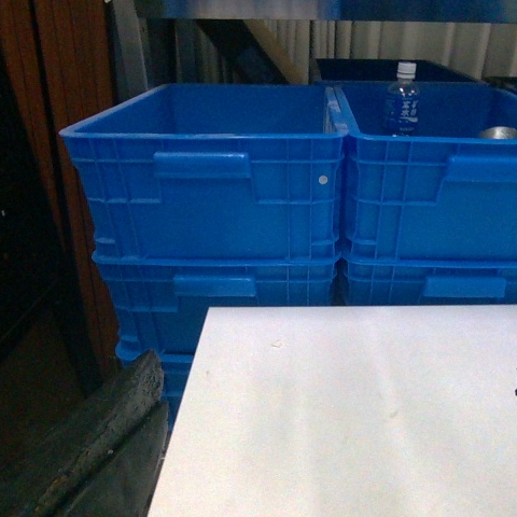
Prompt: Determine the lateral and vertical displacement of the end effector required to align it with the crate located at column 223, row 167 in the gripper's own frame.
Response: Left 9.6 cm; down 7.3 cm

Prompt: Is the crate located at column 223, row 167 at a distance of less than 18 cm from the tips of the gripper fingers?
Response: No

